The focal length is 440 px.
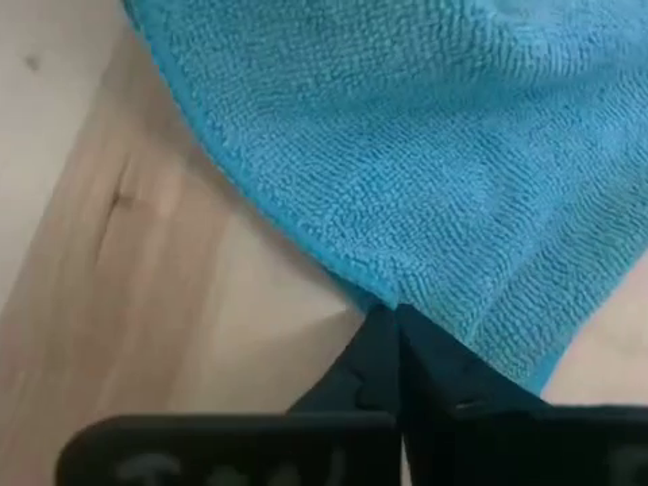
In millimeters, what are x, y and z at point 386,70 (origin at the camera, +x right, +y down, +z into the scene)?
(17, -45, 114)

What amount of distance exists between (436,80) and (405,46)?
13mm

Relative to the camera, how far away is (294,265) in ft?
0.369

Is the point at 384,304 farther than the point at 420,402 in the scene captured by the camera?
Yes

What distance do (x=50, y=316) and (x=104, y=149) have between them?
40 millimetres

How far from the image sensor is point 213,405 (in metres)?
0.103

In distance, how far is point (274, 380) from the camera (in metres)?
0.106

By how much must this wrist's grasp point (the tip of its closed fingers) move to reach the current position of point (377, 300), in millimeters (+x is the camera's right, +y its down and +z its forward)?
(-3, -4, 3)

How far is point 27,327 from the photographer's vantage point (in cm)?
9.7

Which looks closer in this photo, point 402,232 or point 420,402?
point 420,402

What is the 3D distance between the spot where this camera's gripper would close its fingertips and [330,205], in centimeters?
3.2

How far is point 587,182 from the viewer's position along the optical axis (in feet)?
0.429

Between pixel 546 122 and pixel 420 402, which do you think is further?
pixel 546 122

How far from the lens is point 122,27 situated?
11.3cm

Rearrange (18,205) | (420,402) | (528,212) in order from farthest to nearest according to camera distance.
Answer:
(528,212), (18,205), (420,402)

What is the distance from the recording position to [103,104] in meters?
0.109

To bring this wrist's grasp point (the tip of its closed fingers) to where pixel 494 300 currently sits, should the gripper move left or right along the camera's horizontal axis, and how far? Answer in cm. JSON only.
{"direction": "right", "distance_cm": 3.0}

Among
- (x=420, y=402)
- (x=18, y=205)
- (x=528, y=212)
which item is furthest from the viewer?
(x=528, y=212)

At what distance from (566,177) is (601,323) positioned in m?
0.046

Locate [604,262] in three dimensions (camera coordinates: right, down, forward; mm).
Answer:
(85, 6, 128)

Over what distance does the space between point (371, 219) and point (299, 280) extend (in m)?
0.025

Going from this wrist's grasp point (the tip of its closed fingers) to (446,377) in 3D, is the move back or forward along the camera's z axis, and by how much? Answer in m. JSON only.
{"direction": "back", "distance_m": 0.041}

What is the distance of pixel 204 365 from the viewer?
0.104 meters

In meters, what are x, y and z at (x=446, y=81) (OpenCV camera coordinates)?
(0.033, -0.044, 0.117)

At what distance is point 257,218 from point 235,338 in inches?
1.18

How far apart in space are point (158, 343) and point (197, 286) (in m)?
0.015

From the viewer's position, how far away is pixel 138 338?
102 millimetres
